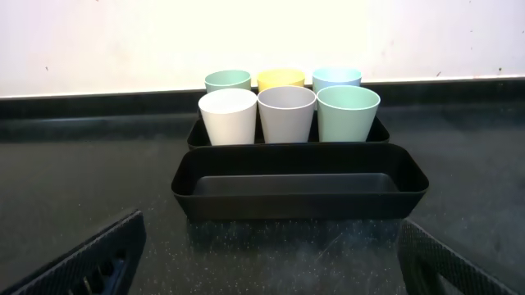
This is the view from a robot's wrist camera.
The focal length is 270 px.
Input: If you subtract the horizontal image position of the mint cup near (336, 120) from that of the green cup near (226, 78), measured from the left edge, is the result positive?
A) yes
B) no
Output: B)
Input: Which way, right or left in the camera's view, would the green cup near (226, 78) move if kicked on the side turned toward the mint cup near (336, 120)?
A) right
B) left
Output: B)
